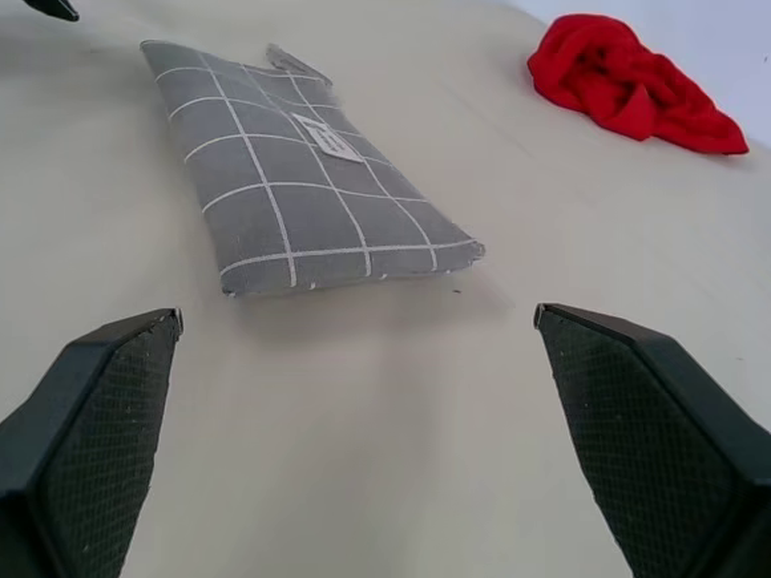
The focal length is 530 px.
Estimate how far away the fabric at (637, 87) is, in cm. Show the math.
Actual span ≈ 26.6 cm
Edges: (543, 40), (745, 141)
Span in the image = sqrt((745 - 543)^2 + (141 - 40)^2) = 226 px
Distance = focal length * actual span / span in the image = 530 * 26.6 / 226 = 62.4 cm
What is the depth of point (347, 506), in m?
0.168
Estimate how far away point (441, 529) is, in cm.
17.1
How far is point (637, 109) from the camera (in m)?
0.562
